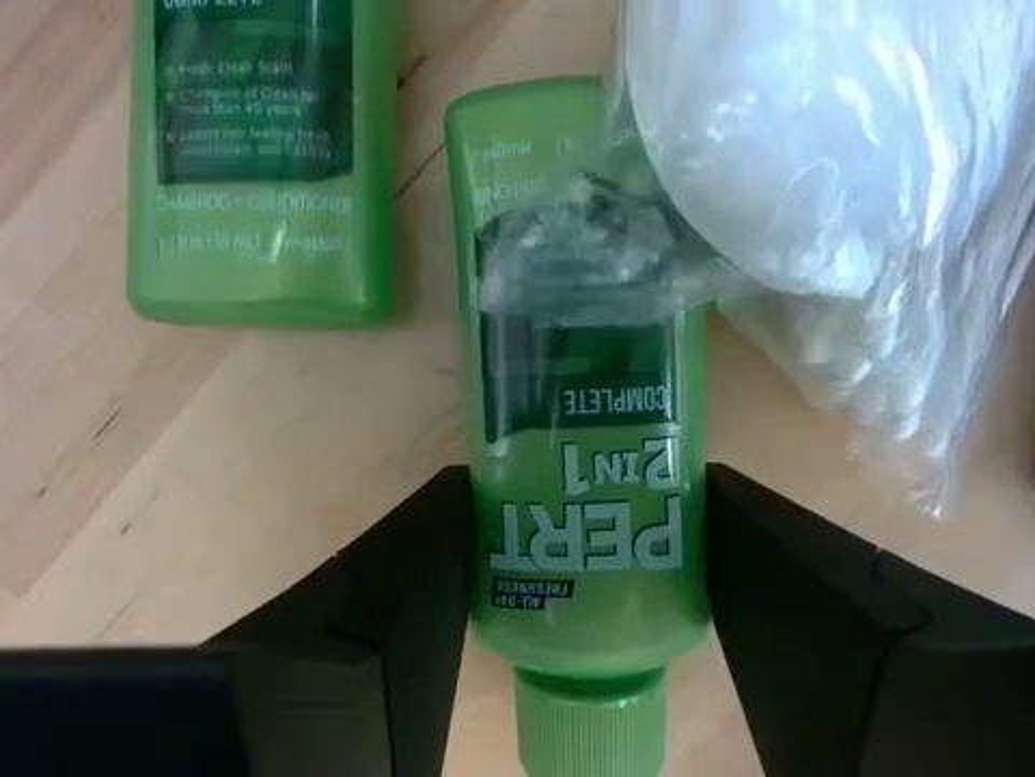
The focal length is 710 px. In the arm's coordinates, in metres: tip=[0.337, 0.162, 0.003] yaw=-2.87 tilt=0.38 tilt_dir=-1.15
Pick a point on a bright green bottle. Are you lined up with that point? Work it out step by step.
Bright green bottle: pixel (578, 467)
Going straight down, the gripper lands at: (598, 505)
Offset right in the image ≈ -0.003 m
Offset up in the image ≈ 0.008 m
Image right, in the arm's axes = (cos(yaw), sin(yaw)) = (cos(-2.87), sin(-2.87)) = (-0.963, -0.268)
Image up, in the arm's axes = (-sin(yaw), cos(yaw)) = (0.268, -0.963)
Move = offset right × image right + offset up × image up = -0.003 × (-0.963, -0.268) + 0.008 × (0.268, -0.963) = (0.005, -0.007) m
Goal = tip + move = (0.337, 0.162) + (0.005, -0.007) = (0.342, 0.155) m
Distance to move = √(0.005² + (-0.007)²) = 0.009 m
Lined up (within 0.02 m)? 0.009 < 0.02, so yes
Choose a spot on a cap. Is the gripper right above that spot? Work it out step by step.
Cap: pixel (587, 724)
Going straight down, the gripper lands at: (598, 505)
Offset right in the image ≈ -0.002 m
Offset up in the image ≈ -0.026 m
Image right, in the arm's axes = (cos(yaw), sin(yaw)) = (cos(-2.87), sin(-2.87)) = (-0.963, -0.268)
Image up, in the arm's axes = (-sin(yaw), cos(yaw)) = (0.268, -0.963)
Move = offset right × image right + offset up × image up = -0.002 × (-0.963, -0.268) + (-0.026) × (0.268, -0.963) = (-0.005, 0.026) m
Goal = tip + move = (0.337, 0.162) + (-0.005, 0.026) = (0.332, 0.188) m
Distance to move = √((-0.005)² + 0.026²) = 0.026 m
Lined up (within 0.02 m)? 0.026 ≥ 0.02, so no
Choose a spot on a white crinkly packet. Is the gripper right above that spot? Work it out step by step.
White crinkly packet: pixel (859, 195)
Going straight down, the gripper lands at: (598, 505)
Offset right in the image ≈ 0.029 m
Offset up in the image ≈ 0.040 m
Image right, in the arm's axes = (cos(yaw), sin(yaw)) = (cos(-2.87), sin(-2.87)) = (-0.963, -0.268)
Image up, in the arm's axes = (-sin(yaw), cos(yaw)) = (0.268, -0.963)
Move = offset right × image right + offset up × image up = 0.029 × (-0.963, -0.268) + 0.040 × (0.268, -0.963) = (-0.017, -0.046) m
Goal = tip + move = (0.337, 0.162) + (-0.017, -0.046) = (0.320, 0.116) m
Distance to move = √((-0.017)² + (-0.046)²) = 0.049 m
Lined up (within 0.02 m)? 0.049 ≥ 0.02, so no
